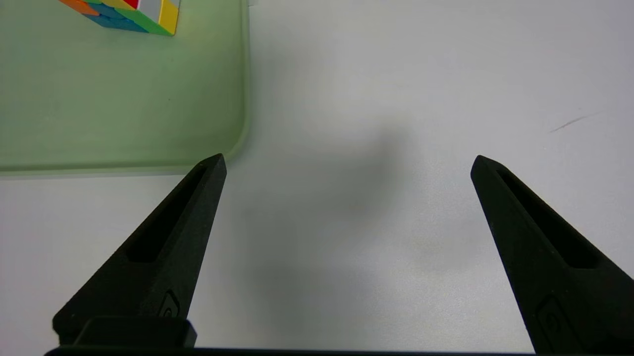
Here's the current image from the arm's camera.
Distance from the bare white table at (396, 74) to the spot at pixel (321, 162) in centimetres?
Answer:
8 centimetres
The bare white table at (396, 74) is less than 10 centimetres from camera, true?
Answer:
no
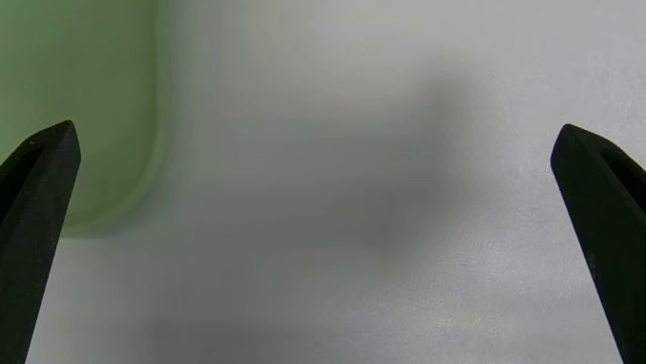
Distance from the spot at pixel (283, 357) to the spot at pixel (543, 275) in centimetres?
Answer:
8 centimetres
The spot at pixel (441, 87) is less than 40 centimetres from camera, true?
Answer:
yes
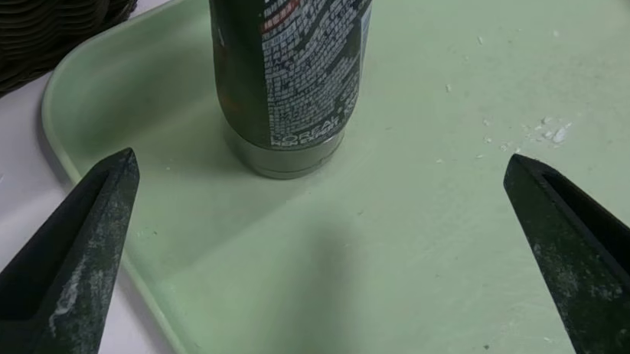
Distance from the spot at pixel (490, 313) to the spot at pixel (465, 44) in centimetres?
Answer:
12 centimetres
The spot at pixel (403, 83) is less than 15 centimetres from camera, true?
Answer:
no
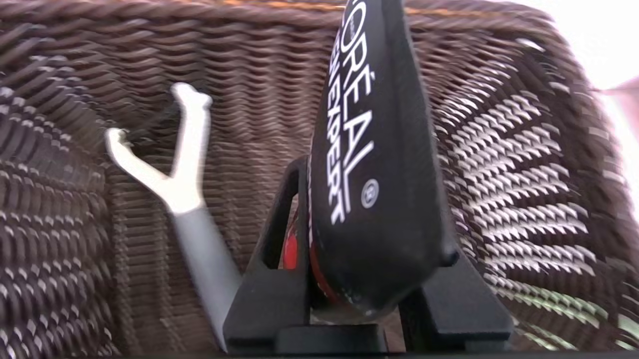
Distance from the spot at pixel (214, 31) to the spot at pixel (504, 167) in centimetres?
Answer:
19 centimetres
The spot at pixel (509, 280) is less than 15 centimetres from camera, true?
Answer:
no
